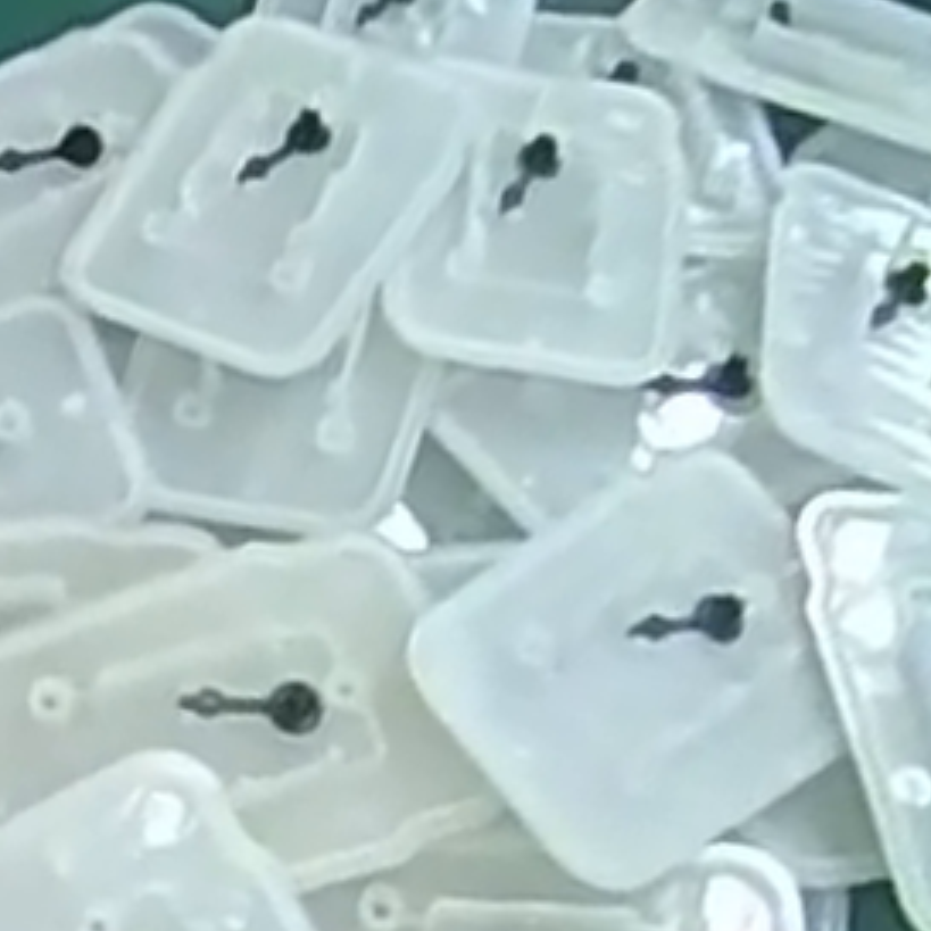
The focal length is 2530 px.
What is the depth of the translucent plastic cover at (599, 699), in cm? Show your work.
Endpoints: (454, 741), (790, 519)
Actual span ≈ 5.1 cm
Apparent span = √((790 - 454)² + (741 - 519)²) = 403 px
Distance = focal length × actual span / apparent span = 2530 × 5.1 / 403 = 32.0 cm
